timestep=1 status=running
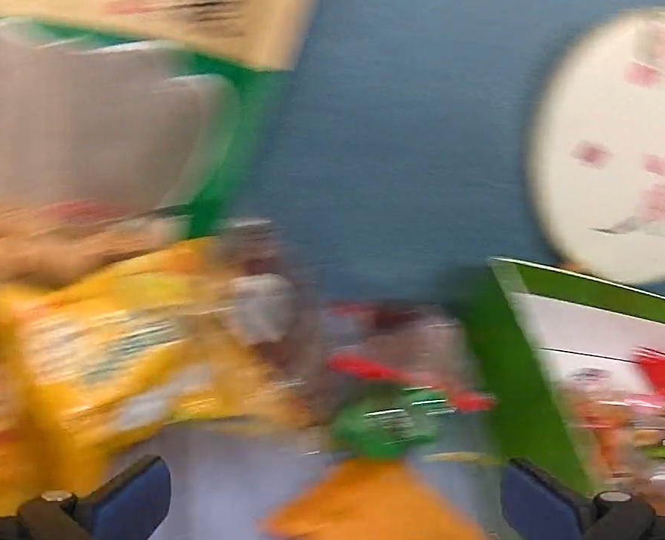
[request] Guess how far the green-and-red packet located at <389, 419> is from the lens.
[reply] 25.3 cm
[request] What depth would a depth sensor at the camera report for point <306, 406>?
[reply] 24.7 cm
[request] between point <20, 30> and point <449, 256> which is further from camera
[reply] Point <449, 256>
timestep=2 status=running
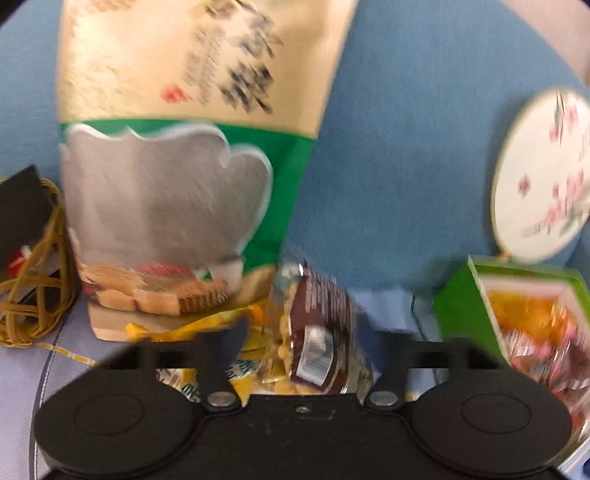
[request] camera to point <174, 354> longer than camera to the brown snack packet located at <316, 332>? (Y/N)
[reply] N
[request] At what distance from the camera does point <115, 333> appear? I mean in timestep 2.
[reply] 15.5 cm
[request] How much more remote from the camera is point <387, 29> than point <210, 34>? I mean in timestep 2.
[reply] 4.6 cm
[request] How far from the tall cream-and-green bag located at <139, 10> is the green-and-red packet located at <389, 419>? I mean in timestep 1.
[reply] 21.3 cm
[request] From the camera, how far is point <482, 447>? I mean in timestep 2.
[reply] 3.9 cm
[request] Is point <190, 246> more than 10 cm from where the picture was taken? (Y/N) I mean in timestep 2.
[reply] Y
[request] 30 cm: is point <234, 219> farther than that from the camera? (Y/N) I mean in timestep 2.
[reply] N
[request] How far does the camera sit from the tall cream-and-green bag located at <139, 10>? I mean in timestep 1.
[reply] 21.2 cm
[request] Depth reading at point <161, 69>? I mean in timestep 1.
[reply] 22.6 cm
